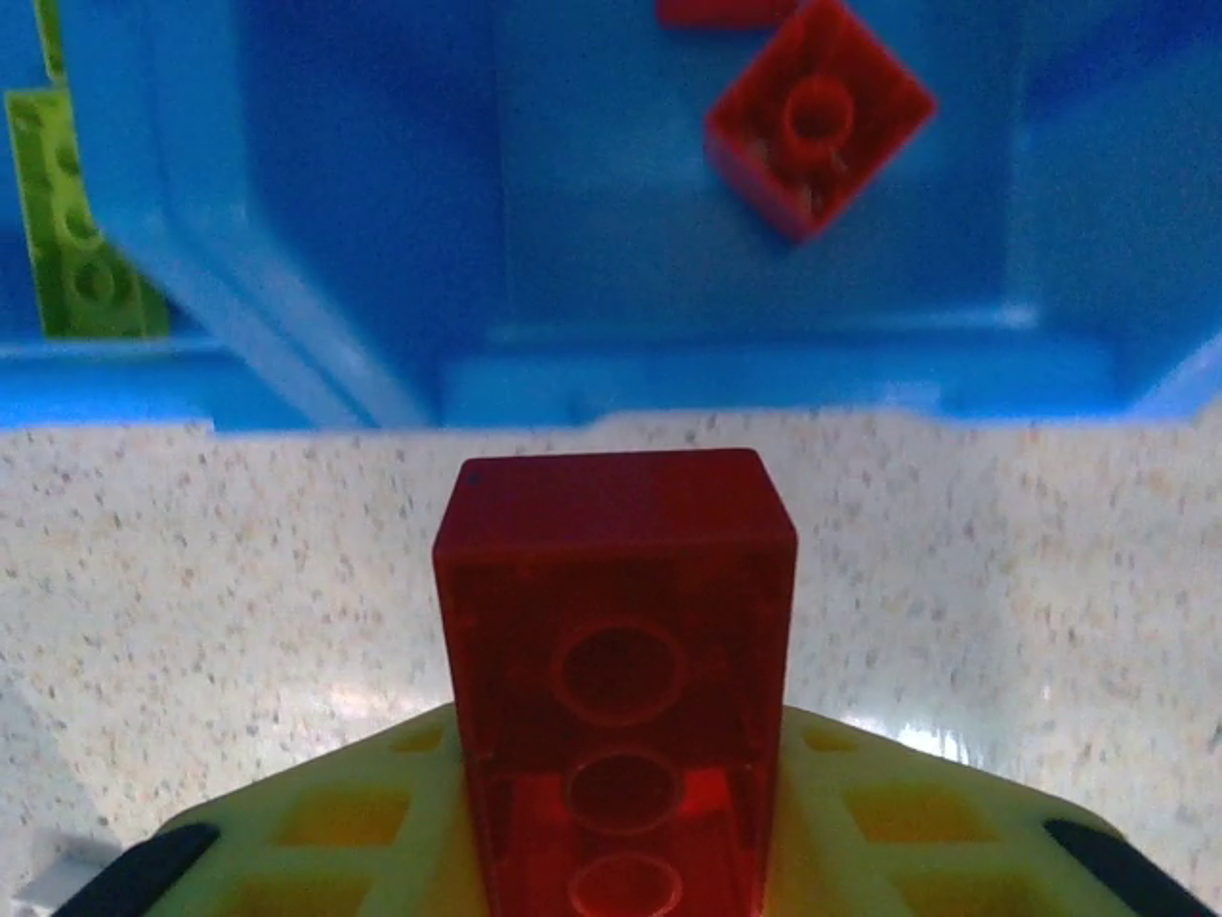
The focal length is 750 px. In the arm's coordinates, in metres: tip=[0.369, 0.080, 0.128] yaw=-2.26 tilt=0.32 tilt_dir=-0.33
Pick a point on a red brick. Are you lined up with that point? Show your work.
Red brick: pixel (615, 652)
Going straight down, the gripper lands at: (624, 743)
Error right in the picture ~ 0.002 m
Error up in the picture ~ 0.021 m
Picture right, in the arm's axes = (cos(yaw), sin(yaw)) = (cos(-2.26), sin(-2.26)) = (-0.636, -0.772)
Picture up, in the arm's axes = (-sin(yaw), cos(yaw)) = (0.772, -0.636)
Move = error right * picture right + error up * picture up = 0.002 * (-0.636, -0.772) + 0.021 * (0.772, -0.636) = (0.015, -0.015) m
Target = tip + move = (0.369, 0.080) + (0.015, -0.015) = (0.384, 0.065) m
Length of the move = sqrt(0.015**2 + (-0.015)**2) = 0.021 m
Lined up (within 0.02 m)? 0.021 >= 0.02, so no
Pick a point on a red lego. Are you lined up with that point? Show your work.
Red lego: pixel (820, 119)
Going straight down, the gripper lands at: (624, 743)
Error right in the picture ~ 0.032 m
Error up in the picture ~ 0.092 m
Picture right, in the arm's axes = (cos(yaw), sin(yaw)) = (cos(-2.26), sin(-2.26)) = (-0.636, -0.772)
Picture up, in the arm's axes = (-sin(yaw), cos(yaw)) = (0.772, -0.636)
Move = error right * picture right + error up * picture up = 0.032 * (-0.636, -0.772) + 0.092 * (0.772, -0.636) = (0.051, -0.083) m
Target = tip + move = (0.369, 0.080) + (0.051, -0.083) = (0.420, -0.003) m
Length of the move = sqrt(0.051**2 + (-0.083)**2) = 0.097 m
Lined up (within 0.02 m)? 0.097 >= 0.02, so no
